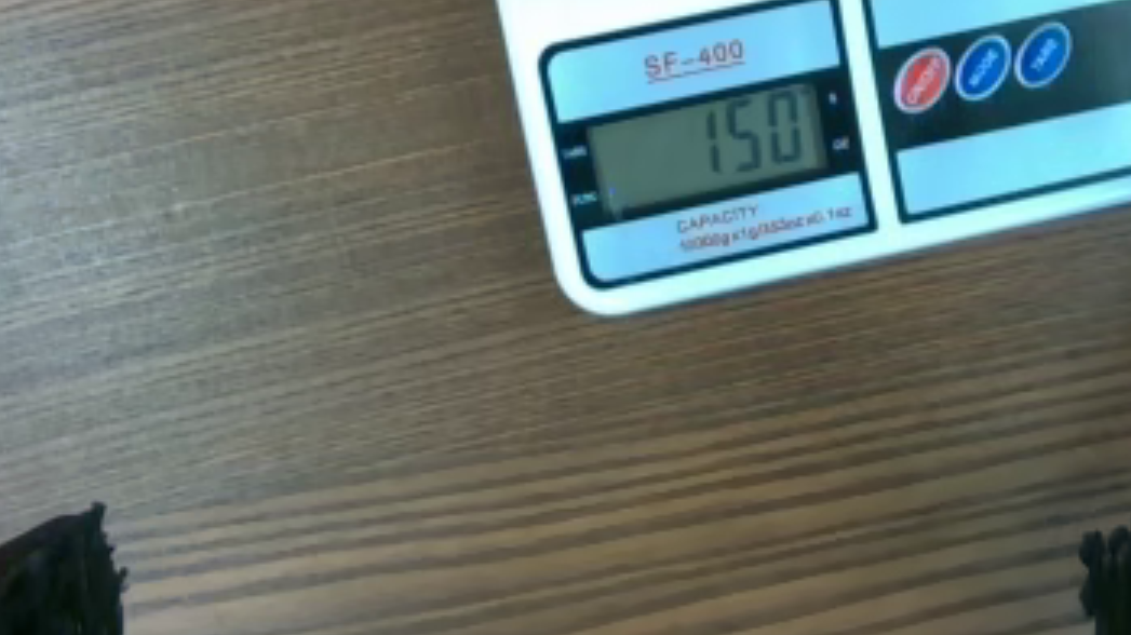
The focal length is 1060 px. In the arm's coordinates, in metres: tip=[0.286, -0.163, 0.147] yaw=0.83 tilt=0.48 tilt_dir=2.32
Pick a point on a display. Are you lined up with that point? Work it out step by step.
Display: pixel (727, 144)
Where the gripper would land: (600, 368)
Error right in the picture ≈ 0.028 m
Error up in the picture ≈ 0.053 m
Picture right, in the arm's axes = (cos(yaw), sin(yaw)) = (cos(0.83), sin(0.83)) = (0.675, 0.738)
Picture up, in the arm's axes = (-sin(yaw), cos(yaw)) = (-0.738, 0.675)
Move = error right × picture right + error up × picture up = 0.028 × (0.675, 0.738) + 0.053 × (-0.738, 0.675) = (-0.020, 0.056) m
New position = tip + move = (0.286, -0.163) + (-0.020, 0.056) = (0.266, -0.107) m
Distance to move = √((-0.020)² + 0.056²) = 0.059 m
Lined up (within 0.02 m)? 0.059 ≥ 0.02, so no
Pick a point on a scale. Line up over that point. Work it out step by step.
Scale: pixel (847, 66)
Where the gripper would land: (600, 368)
Error right in the picture ≈ 0.055 m
Error up in the picture ≈ 0.070 m
Picture right, in the arm's axes = (cos(yaw), sin(yaw)) = (cos(0.83), sin(0.83)) = (0.675, 0.738)
Picture up, in the arm's axes = (-sin(yaw), cos(yaw)) = (-0.738, 0.675)
Move = error right × picture right + error up × picture up = 0.055 × (0.675, 0.738) + 0.070 × (-0.738, 0.675) = (-0.015, 0.088) m
New position = tip + move = (0.286, -0.163) + (-0.015, 0.088) = (0.271, -0.075) m
Distance to move = √((-0.015)² + 0.088²) = 0.089 m
Lined up before moving (within 0.02 m)? 0.089 ≥ 0.02, so no
